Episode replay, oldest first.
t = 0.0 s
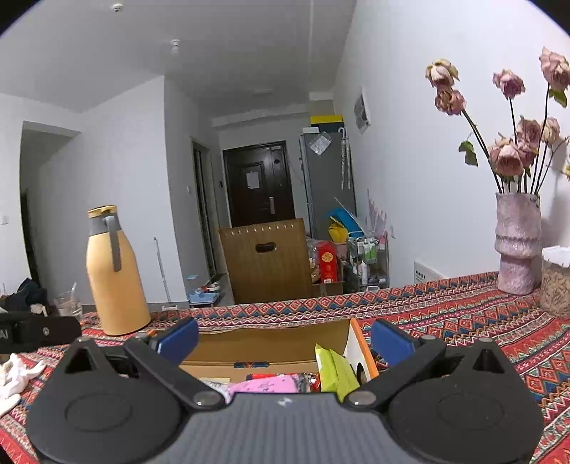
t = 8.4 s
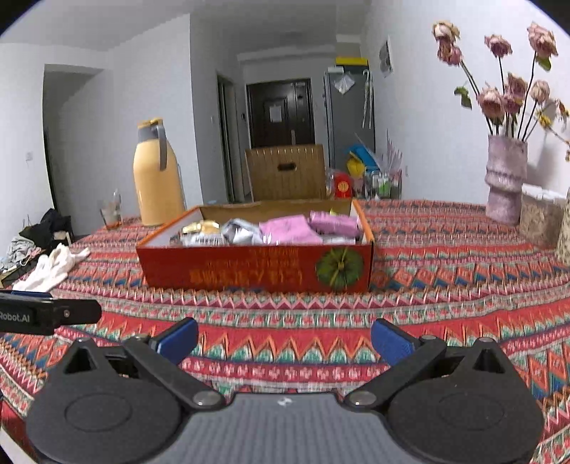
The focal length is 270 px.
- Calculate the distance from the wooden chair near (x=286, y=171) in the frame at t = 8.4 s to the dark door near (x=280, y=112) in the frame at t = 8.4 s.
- 384 cm
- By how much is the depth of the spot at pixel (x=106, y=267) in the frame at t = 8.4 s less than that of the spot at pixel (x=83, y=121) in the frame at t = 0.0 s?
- 194 cm
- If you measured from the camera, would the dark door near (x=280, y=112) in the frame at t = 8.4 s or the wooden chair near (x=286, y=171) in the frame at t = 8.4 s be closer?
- the wooden chair
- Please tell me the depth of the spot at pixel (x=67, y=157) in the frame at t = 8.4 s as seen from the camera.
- 276 cm
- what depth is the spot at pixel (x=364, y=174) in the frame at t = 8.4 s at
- 217 cm
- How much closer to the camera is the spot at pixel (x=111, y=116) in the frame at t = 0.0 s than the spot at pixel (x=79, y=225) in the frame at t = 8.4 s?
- 86 cm
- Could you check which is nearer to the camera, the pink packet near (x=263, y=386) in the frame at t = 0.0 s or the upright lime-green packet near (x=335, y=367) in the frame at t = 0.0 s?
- the pink packet
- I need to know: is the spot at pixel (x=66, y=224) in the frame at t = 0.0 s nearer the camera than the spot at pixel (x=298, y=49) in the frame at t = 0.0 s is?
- no
